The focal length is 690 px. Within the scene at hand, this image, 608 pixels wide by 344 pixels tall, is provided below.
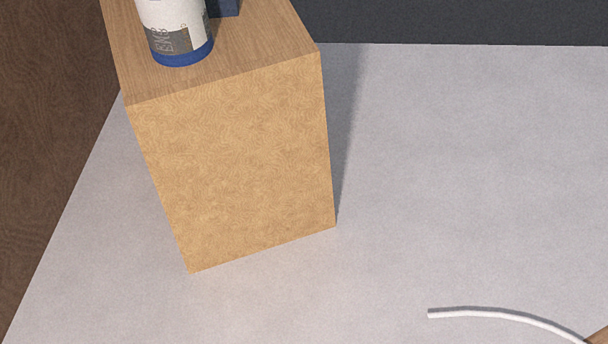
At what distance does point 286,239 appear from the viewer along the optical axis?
851 millimetres

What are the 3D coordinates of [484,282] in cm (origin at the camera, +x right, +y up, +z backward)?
(20.8, -12.8, -79.3)

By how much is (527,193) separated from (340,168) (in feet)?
0.80

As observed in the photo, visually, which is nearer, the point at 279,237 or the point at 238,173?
the point at 238,173

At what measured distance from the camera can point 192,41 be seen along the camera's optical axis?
649 mm

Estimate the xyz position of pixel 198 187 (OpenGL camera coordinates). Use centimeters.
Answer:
(-11.3, -1.7, -73.7)

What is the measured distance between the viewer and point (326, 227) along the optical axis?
2.826 feet

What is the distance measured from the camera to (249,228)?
0.81 meters

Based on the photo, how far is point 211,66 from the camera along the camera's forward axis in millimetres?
661

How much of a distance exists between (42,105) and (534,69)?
0.70 metres

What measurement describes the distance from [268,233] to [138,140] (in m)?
0.23

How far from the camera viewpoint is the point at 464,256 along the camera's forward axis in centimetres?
81.9

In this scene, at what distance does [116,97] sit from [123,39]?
38.5 centimetres

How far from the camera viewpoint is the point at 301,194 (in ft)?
2.63

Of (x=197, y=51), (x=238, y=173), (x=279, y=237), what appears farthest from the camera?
(x=279, y=237)

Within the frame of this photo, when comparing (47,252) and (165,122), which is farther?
(47,252)

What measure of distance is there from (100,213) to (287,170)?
11.83 inches

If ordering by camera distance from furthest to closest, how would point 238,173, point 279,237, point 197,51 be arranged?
1. point 279,237
2. point 238,173
3. point 197,51

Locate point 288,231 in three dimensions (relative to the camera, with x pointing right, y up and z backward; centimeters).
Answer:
(-1.9, -7.3, -84.2)

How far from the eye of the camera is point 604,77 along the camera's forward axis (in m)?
1.00

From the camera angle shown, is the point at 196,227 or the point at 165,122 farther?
the point at 196,227

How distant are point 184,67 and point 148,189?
12.45 inches

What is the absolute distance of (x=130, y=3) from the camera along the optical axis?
29.36 inches
